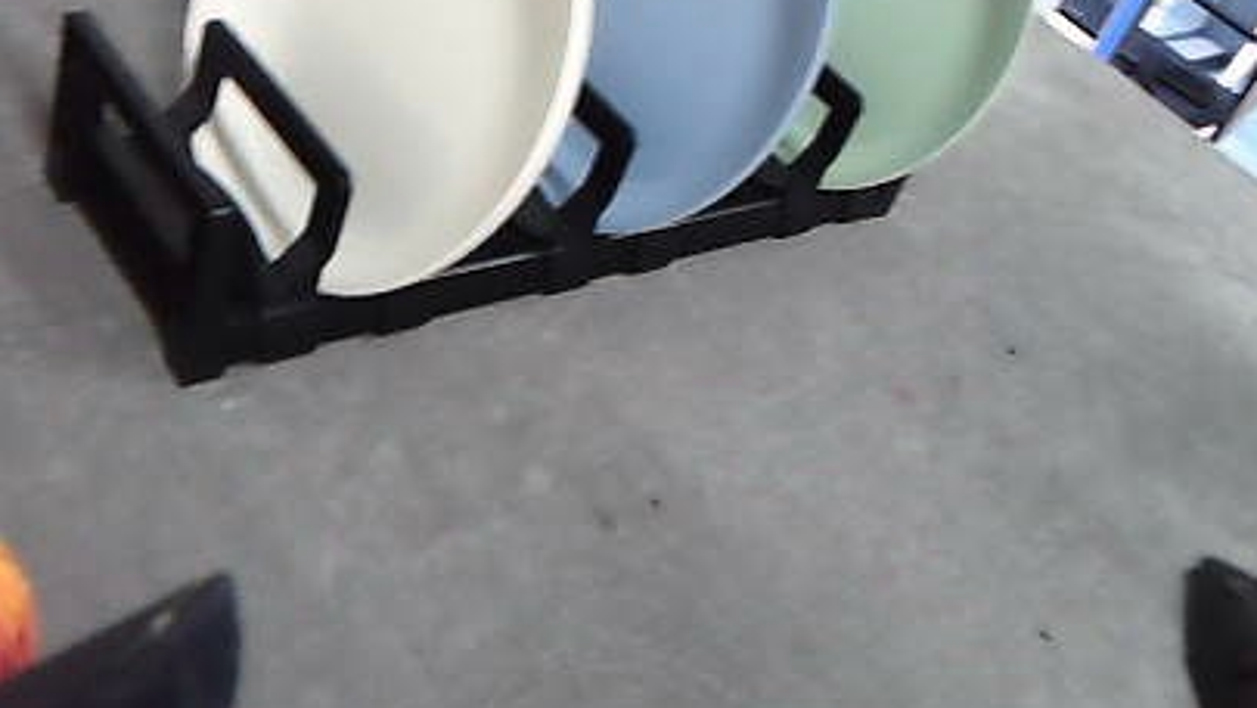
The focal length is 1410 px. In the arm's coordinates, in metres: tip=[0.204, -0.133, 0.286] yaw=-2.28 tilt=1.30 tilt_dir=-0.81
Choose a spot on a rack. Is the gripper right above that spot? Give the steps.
Rack: pixel (228, 302)
Where the gripper would land: below the picture
Gap right in the picture ≈ -0.101 m
Gap up in the picture ≈ 0.319 m
Picture right, in the arm's axes = (cos(yaw), sin(yaw)) = (cos(-2.28), sin(-2.28)) = (-0.651, -0.759)
Picture up, in the arm's axes = (-sin(yaw), cos(yaw)) = (0.759, -0.651)
Move = gap right × picture right + gap up × picture up = -0.101 × (-0.651, -0.759) + 0.319 × (0.759, -0.651) = (0.308, -0.131) m
New position = tip + move = (0.204, -0.133) + (0.308, -0.131) = (0.512, -0.264) m
Distance to move = √(0.308² + (-0.131)²) = 0.335 m
Lined up (within 0.02 m)? 0.335 ≥ 0.02, so no
